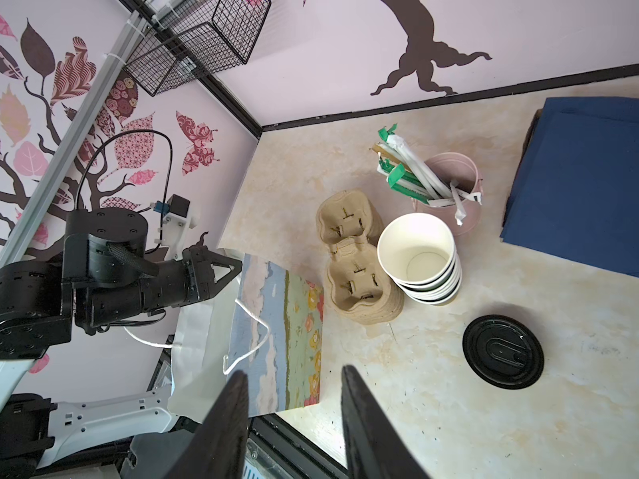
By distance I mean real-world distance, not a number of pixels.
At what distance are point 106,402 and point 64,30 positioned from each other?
0.721 m

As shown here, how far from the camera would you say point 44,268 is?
0.256m

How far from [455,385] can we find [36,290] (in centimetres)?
55.2

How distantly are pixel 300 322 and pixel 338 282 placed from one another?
0.111m

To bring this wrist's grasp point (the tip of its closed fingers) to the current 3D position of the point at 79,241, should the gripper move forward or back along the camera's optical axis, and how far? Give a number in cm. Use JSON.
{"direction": "forward", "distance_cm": 13.4}

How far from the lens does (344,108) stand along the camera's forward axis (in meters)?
0.783

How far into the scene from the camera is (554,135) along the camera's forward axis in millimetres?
432

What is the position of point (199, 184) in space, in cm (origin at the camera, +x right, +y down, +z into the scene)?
(-39.7, -16.8, 83.9)

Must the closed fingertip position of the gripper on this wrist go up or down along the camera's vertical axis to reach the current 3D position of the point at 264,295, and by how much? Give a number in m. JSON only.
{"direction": "down", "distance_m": 0.037}

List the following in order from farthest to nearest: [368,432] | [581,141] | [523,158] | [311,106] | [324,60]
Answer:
1. [311,106]
2. [324,60]
3. [523,158]
4. [581,141]
5. [368,432]

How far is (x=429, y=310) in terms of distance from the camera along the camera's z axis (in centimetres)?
49.9

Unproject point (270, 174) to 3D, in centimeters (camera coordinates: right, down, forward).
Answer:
(-16.2, -19.7, 84.3)

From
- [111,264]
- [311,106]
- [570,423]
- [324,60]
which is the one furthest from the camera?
[311,106]

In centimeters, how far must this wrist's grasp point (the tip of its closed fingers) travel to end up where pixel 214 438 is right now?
3.7

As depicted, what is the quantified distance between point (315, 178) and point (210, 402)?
54.0cm

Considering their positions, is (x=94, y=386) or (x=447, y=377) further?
(x=94, y=386)

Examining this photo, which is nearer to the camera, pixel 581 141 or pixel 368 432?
pixel 368 432

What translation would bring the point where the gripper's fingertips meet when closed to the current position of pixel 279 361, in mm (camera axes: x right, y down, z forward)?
(-59, 138, 343)

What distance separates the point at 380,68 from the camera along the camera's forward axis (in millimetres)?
641

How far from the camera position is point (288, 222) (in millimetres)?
735

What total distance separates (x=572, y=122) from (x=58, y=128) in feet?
3.146

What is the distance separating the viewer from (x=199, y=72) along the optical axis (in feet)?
1.942

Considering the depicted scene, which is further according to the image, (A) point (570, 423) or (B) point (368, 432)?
(A) point (570, 423)

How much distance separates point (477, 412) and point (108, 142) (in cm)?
88.1

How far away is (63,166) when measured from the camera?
1.765 ft

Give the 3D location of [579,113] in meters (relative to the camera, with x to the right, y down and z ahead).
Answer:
(0.381, -0.173, 0.430)

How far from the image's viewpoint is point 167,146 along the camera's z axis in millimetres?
738
